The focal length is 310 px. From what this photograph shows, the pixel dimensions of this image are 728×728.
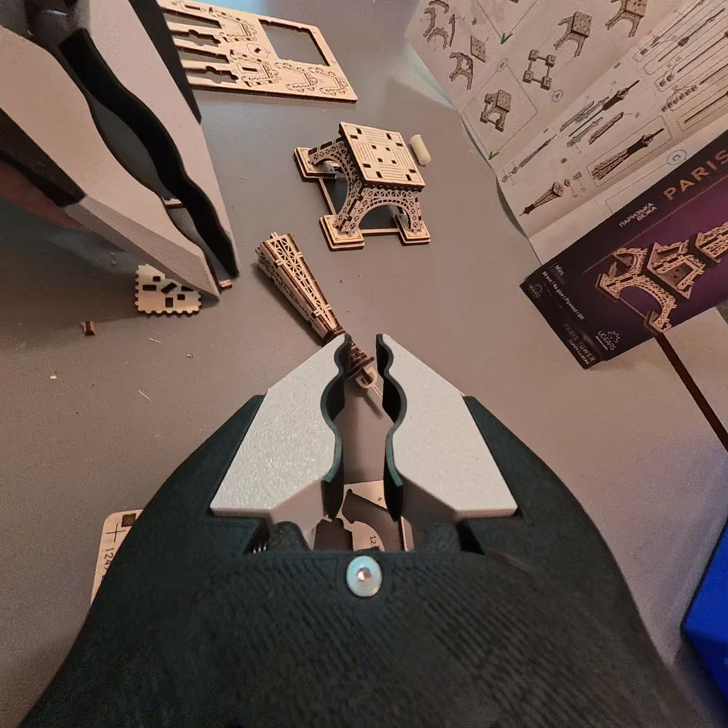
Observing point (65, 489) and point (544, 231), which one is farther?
point (544, 231)

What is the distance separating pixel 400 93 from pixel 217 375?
328 millimetres

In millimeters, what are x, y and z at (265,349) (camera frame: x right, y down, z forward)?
(-53, -8, 164)

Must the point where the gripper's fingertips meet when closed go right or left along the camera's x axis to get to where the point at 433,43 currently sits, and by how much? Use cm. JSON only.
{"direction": "right", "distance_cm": 6.9}

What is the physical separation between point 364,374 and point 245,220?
0.121 metres

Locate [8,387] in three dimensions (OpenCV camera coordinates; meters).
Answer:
(-0.142, 0.009, 0.122)

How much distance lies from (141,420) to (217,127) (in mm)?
196

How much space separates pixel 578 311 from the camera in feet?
0.820

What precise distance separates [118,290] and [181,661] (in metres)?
0.162

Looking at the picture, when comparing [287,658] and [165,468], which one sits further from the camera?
[165,468]

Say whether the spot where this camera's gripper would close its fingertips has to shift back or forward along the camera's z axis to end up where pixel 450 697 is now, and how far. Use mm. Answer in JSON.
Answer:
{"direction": "back", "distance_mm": 114}

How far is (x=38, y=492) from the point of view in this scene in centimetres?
11.4

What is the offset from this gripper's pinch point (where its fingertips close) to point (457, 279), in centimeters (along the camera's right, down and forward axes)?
(7.3, -5.2, 8.5)

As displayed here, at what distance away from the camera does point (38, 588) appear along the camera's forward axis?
0.106 meters

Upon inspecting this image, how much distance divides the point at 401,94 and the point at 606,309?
276 millimetres

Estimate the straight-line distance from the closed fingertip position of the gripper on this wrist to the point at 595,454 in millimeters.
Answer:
203

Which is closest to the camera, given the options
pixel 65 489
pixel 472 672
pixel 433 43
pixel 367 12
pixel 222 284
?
pixel 472 672

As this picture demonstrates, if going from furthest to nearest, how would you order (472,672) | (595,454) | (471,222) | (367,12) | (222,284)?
(367,12), (471,222), (595,454), (222,284), (472,672)

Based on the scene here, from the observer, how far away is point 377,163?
0.630 feet

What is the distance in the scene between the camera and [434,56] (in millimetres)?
310

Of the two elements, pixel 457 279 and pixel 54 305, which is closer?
pixel 54 305

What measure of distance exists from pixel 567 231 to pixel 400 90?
0.697ft

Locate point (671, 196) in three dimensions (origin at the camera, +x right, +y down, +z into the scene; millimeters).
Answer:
(214, -117, 213)

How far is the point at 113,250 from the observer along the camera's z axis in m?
0.154

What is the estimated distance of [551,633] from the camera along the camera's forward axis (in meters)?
0.044

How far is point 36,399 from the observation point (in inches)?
4.85

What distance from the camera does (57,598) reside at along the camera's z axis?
0.107 metres
